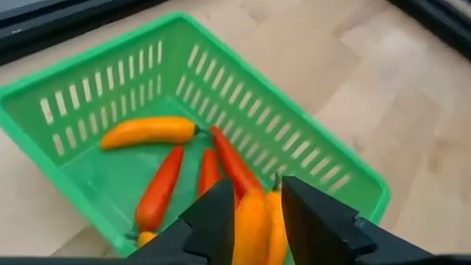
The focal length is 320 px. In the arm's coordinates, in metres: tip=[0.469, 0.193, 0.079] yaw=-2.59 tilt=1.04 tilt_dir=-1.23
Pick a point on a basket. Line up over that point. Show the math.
Basket: at (186, 108)
Where the gripper would land: (198, 258)
Error right in the image ≈ -0.016 m
Error up in the image ≈ 0.092 m
Image right, in the arm's axes = (cos(yaw), sin(yaw)) = (cos(-2.59), sin(-2.59)) = (-0.852, -0.524)
Image up, in the arm's axes = (-sin(yaw), cos(yaw)) = (0.524, -0.852)
Move = error right × image right + error up × image up = -0.016 × (-0.852, -0.524) + 0.092 × (0.524, -0.852) = (0.062, -0.070) m
New position = tip + move = (0.469, 0.193) + (0.062, -0.070) = (0.531, 0.123) m
Distance to move = √(0.062² + (-0.070)²) = 0.094 m
Lined up to begin with (within 0.02 m)? 0.094 ≥ 0.02, so no
